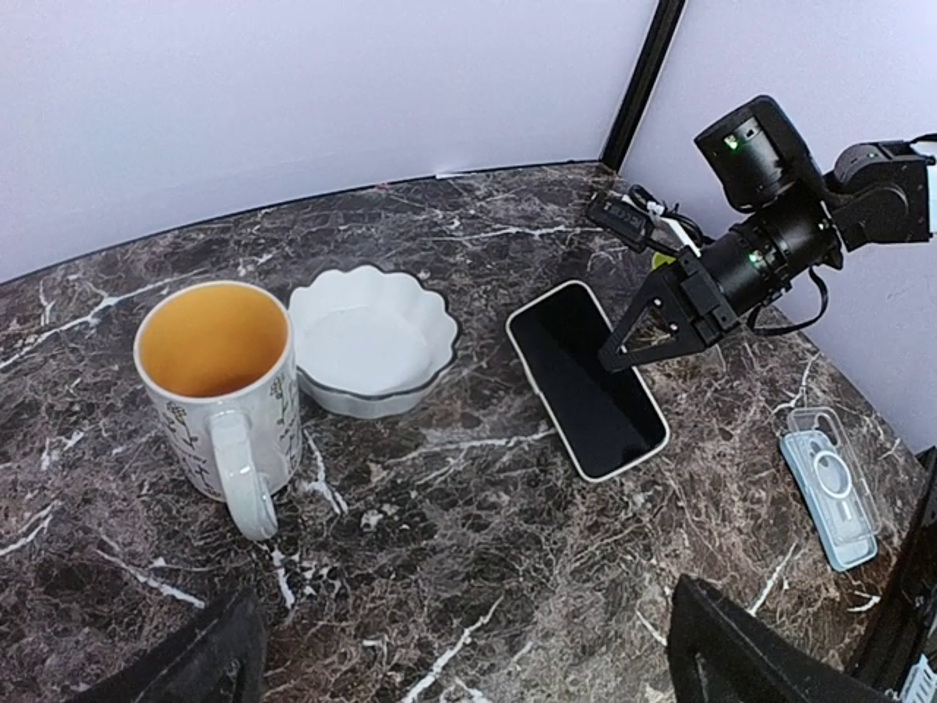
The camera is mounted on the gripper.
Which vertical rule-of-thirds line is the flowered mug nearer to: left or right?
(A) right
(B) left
B
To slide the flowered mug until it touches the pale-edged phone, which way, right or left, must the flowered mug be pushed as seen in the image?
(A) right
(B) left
A
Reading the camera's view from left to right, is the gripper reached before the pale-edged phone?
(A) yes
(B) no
A
